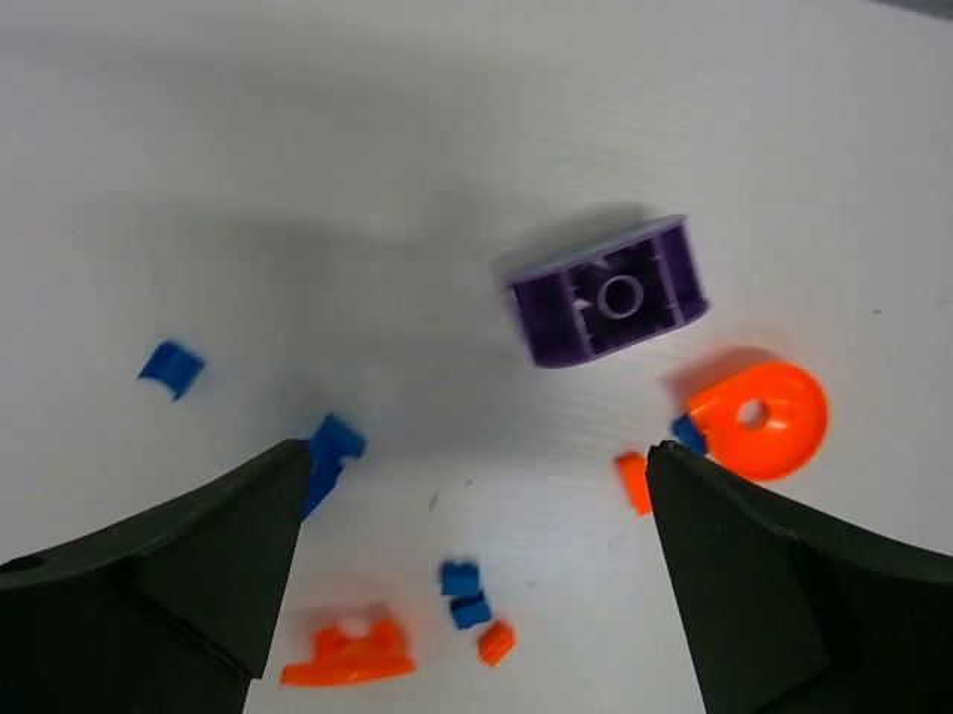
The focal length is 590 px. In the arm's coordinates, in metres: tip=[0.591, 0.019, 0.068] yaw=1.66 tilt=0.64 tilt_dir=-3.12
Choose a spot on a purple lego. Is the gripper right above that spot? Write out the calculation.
Purple lego: at (600, 298)
Where the gripper would land: (467, 377)
Gap right in the image ~ 0.040 m
Gap up in the image ~ 0.034 m
Image right, in the arm's axes = (cos(yaw), sin(yaw)) = (cos(1.66), sin(1.66)) = (-0.089, 0.996)
Image up, in the arm's axes = (-sin(yaw), cos(yaw)) = (-0.996, -0.089)
Move = gap right * image right + gap up * image up = 0.040 * (-0.089, 0.996) + 0.034 * (-0.996, -0.089) = (-0.037, 0.037) m
Goal = tip + move = (0.591, 0.019) + (-0.037, 0.037) = (0.554, 0.056) m
Distance to move = sqrt((-0.037)**2 + 0.037**2) = 0.052 m
Lined up (within 0.02 m)? 0.052 >= 0.02, so no
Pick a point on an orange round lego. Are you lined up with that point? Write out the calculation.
Orange round lego: at (766, 449)
Where the gripper would land: (467, 377)
Gap right in the image ~ 0.120 m
Gap up in the image ~ -0.031 m
Image right, in the arm's axes = (cos(yaw), sin(yaw)) = (cos(1.66), sin(1.66)) = (-0.089, 0.996)
Image up, in the arm's axes = (-sin(yaw), cos(yaw)) = (-0.996, -0.089)
Move = gap right * image right + gap up * image up = 0.120 * (-0.089, 0.996) + (-0.031) * (-0.996, -0.089) = (0.020, 0.122) m
Goal = tip + move = (0.591, 0.019) + (0.020, 0.122) = (0.611, 0.141) m
Distance to move = sqrt(0.020**2 + 0.122**2) = 0.124 m
Lined up (within 0.02 m)? 0.124 >= 0.02, so no
